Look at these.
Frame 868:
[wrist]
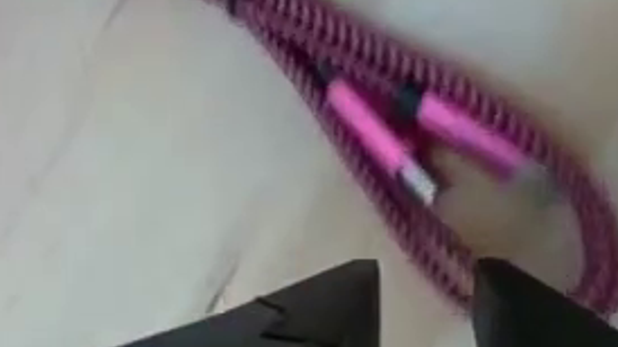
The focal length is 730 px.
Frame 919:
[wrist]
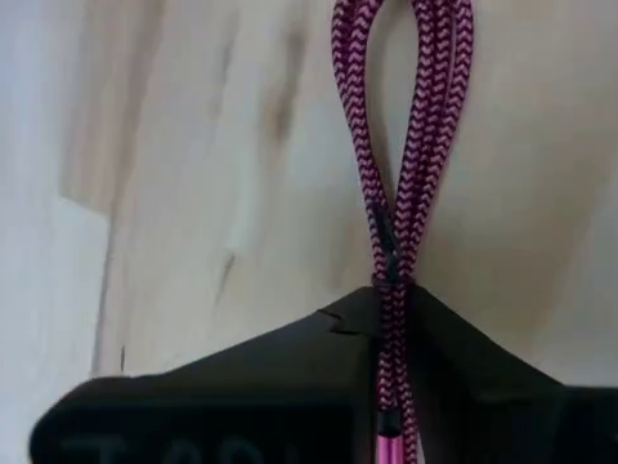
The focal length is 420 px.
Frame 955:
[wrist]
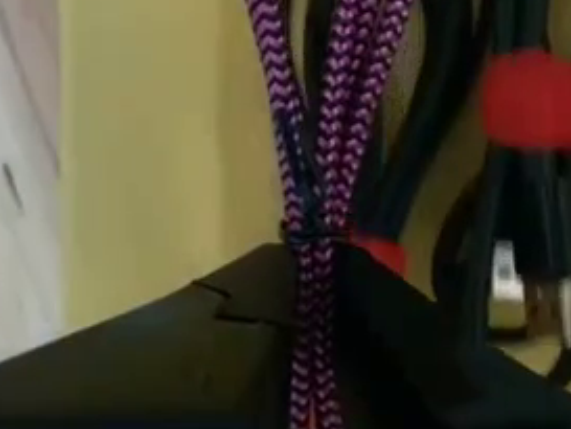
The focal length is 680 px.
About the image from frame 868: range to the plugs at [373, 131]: 4.8 inches
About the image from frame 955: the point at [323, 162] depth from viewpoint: 3.9 inches
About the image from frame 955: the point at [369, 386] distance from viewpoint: 2.9 inches
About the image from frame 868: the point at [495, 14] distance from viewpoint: 4.6 inches
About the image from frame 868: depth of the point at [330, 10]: 4.8 inches
